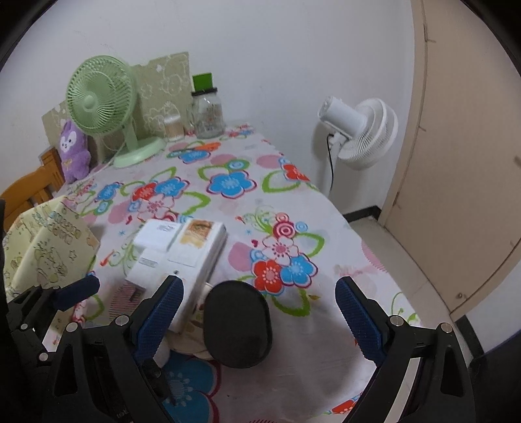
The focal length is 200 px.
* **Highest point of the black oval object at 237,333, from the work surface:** 1.2 inches.
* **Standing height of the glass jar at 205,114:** 4.9 inches.
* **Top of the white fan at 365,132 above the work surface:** 3.5 inches.
